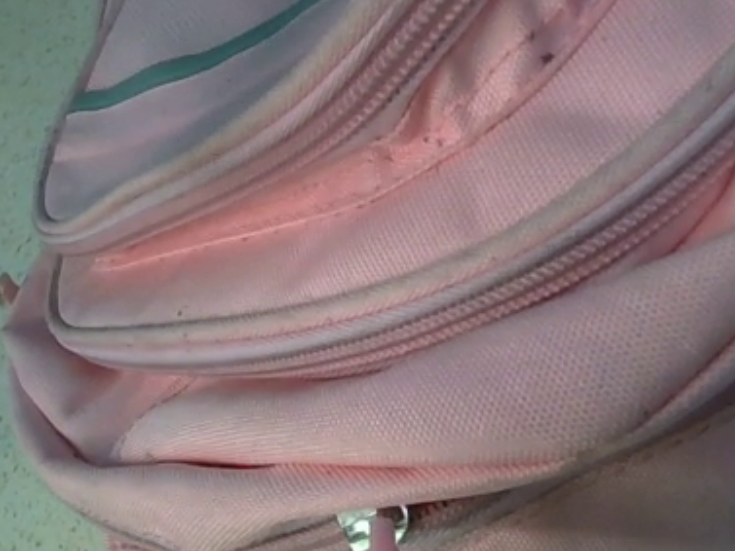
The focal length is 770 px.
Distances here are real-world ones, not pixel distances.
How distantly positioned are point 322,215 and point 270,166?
13 mm

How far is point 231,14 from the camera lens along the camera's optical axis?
207mm

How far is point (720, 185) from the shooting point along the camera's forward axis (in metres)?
0.10

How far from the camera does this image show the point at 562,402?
99 mm

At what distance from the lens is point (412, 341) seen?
0.12m

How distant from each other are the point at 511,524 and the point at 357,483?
0.03 metres

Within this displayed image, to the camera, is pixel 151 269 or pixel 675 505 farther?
pixel 151 269

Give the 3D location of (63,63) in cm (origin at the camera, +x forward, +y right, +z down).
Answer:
(46.0, -17.8, -12.3)

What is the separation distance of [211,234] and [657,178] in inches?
3.59

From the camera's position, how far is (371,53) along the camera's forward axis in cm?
12.5

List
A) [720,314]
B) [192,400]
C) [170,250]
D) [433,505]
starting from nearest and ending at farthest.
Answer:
1. [720,314]
2. [433,505]
3. [192,400]
4. [170,250]

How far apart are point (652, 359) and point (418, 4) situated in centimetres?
6.4

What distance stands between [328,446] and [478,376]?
1.07 inches

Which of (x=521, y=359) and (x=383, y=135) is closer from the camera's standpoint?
(x=521, y=359)

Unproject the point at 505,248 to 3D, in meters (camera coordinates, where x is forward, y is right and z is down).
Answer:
(0.111, 0.020, -0.004)

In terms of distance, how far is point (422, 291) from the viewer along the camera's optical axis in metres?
0.12

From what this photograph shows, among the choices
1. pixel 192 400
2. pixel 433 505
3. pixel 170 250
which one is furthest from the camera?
pixel 170 250

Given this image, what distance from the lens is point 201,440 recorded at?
0.449 ft

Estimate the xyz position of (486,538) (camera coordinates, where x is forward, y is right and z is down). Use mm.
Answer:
(122, 20, 43)

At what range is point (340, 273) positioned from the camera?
0.13 meters

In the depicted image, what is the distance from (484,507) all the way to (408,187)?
5.4 cm

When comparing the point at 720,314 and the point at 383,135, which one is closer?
the point at 720,314

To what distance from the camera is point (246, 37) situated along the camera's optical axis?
0.649ft
